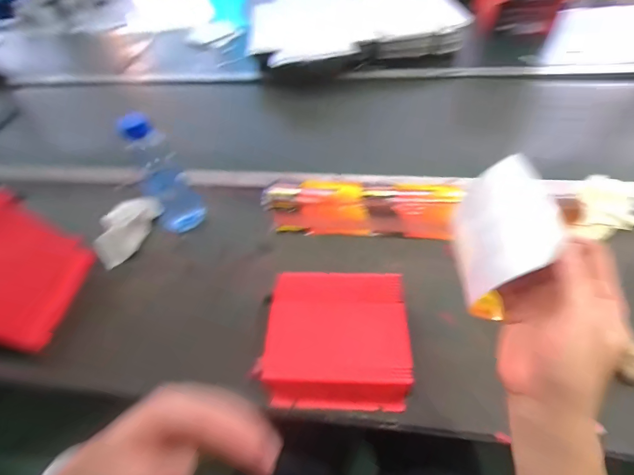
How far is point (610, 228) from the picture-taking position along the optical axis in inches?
20.68

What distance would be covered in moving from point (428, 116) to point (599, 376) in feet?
2.84

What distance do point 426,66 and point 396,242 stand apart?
0.63m

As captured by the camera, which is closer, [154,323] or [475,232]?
[475,232]

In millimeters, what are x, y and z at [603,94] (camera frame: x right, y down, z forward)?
(772, -385, 884)

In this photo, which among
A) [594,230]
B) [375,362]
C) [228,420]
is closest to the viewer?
[228,420]

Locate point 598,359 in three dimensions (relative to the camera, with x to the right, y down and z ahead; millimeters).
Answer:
(180, 78, 209)

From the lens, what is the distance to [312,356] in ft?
1.30

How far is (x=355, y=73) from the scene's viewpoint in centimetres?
93.8

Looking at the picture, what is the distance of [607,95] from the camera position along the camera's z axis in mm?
885

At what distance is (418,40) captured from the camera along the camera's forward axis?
2.870ft

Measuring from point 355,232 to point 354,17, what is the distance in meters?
0.80

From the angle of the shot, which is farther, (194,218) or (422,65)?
(422,65)

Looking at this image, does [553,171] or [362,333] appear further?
[553,171]

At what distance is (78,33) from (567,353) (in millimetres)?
1959

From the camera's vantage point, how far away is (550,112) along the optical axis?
94.5 cm

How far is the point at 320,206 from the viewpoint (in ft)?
1.90

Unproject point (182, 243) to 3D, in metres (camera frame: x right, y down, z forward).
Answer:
(-0.245, 0.011, 0.597)

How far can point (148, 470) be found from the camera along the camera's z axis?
213 mm

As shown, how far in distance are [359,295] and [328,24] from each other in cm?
92.4

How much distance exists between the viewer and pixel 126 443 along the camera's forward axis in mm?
226

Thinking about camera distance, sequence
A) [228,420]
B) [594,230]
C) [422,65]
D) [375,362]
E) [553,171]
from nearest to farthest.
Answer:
[228,420] → [375,362] → [594,230] → [422,65] → [553,171]

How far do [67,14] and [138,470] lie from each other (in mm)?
1778
